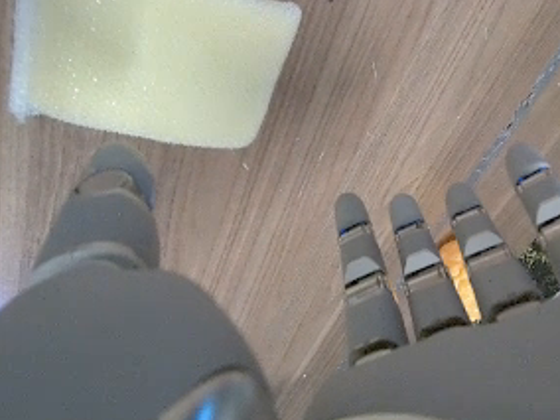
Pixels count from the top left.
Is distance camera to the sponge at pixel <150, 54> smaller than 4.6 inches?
no
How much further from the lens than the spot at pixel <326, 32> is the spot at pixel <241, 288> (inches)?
5.1 inches
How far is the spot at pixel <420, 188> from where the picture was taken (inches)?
14.8 inches
